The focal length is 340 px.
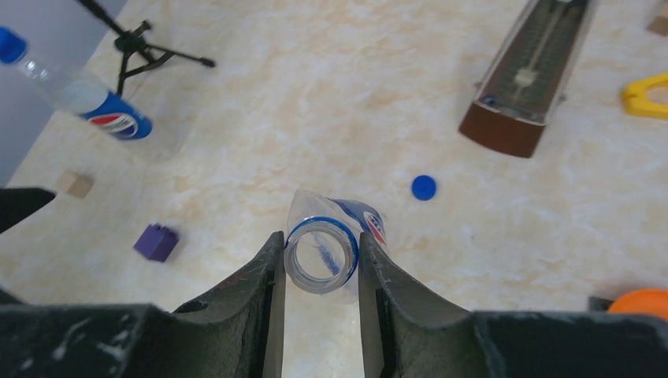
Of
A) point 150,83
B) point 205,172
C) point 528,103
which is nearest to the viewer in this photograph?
point 528,103

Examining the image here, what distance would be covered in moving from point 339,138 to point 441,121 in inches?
5.42

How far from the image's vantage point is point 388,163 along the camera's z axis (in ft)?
1.46

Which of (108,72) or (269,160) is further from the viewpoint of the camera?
(108,72)

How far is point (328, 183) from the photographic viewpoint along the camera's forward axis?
45.3cm

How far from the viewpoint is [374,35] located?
51.5 cm

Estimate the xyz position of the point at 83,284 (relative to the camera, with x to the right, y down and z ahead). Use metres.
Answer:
(-0.359, 0.133, 0.481)

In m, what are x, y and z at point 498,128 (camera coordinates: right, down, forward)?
(0.187, -0.071, 0.386)

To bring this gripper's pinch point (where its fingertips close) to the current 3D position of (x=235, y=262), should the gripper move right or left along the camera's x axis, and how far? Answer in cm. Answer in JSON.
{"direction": "left", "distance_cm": 12.4}

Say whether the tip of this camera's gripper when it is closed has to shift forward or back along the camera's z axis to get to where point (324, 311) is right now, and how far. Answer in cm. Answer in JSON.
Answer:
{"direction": "back", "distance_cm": 8.1}

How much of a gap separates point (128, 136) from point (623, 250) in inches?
23.74

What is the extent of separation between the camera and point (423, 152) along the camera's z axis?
1.442 feet

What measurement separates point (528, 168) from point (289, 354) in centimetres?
43.1

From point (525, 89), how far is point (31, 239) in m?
0.71

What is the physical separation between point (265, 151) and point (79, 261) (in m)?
0.32

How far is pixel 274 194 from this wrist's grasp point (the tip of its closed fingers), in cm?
32.5

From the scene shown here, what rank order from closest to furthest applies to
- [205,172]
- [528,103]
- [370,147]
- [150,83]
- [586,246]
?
1. [528,103]
2. [586,246]
3. [370,147]
4. [205,172]
5. [150,83]

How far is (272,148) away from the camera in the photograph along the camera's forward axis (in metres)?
0.49

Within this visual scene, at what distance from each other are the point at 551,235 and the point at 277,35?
48.7 centimetres

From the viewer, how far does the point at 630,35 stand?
432mm

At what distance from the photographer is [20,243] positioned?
528 millimetres

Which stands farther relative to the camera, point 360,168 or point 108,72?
point 108,72

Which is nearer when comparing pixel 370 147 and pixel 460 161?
pixel 460 161

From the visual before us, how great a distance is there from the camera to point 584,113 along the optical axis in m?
0.41

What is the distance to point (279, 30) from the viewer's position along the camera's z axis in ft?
1.83

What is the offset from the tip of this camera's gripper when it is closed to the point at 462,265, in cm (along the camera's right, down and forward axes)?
(14.9, 6.4, 23.8)

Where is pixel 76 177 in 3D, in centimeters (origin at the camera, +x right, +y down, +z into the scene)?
(-39.1, -2.1, 51.0)
